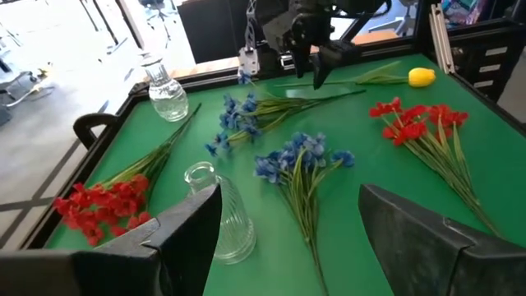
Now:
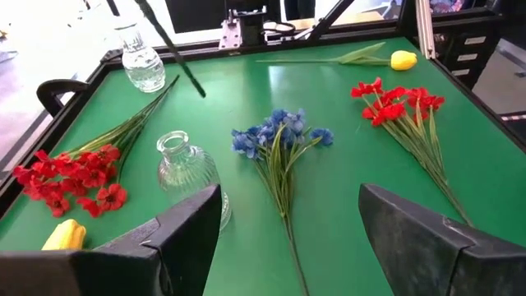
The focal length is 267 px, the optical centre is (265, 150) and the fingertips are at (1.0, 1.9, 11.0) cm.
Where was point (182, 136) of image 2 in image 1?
[208, 166]
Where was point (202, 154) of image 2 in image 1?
[227, 184]
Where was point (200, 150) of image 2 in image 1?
[225, 180]
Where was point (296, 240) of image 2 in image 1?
[322, 265]
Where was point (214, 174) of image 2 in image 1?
[239, 201]
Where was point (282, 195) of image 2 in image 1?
[306, 219]
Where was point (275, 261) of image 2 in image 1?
[302, 288]
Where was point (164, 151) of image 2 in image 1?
[191, 182]
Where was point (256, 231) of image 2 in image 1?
[281, 257]
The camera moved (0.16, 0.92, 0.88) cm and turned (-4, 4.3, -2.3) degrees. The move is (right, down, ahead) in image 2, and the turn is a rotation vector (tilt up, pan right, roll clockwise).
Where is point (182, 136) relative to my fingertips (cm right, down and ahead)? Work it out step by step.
In image 1: (208, 166)
Lens distortion: small
With the camera's turn undone = (208, 166) rotated by (4, -4.3, 2.3) degrees = (187, 145)
Shift in y = 145 − 136 = 9 px, too small to triangulate
Estimated depth ≈ 25.8 cm
Right of the camera = (x − centre x) × depth ÷ focal length = (182 − 265) × 25.8 ÷ 267 = -8.0 cm
Down from the camera = (y − centre y) × depth ÷ focal length = (136 − 150) × 25.8 ÷ 267 = -1.4 cm
Offset = (right, down, depth) − fingertips = (-8.0, -1.4, 25.8) − (1.0, 1.9, 11.0) = (-9.0, -3.3, 14.8) cm
Is that point where the fingertips would close? no
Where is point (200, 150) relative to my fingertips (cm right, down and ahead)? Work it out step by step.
In image 1: (225, 180)
Lens distortion: small
With the camera's turn undone = (225, 180) rotated by (4, -4.3, 2.3) degrees = (204, 159)
Shift in y = 159 − 150 = 9 px, too small to triangulate
Estimated depth ≈ 27.9 cm
Right of the camera = (x − centre x) × depth ÷ focal length = (200 − 265) × 27.9 ÷ 267 = -6.8 cm
Down from the camera = (y − centre y) × depth ÷ focal length = (150 − 150) × 27.9 ÷ 267 = 0.0 cm
Offset = (right, down, depth) − fingertips = (-6.8, 0.0, 27.9) − (1.0, 1.9, 11.0) = (-7.8, -1.9, 16.9) cm
Is that point where the fingertips would close? no
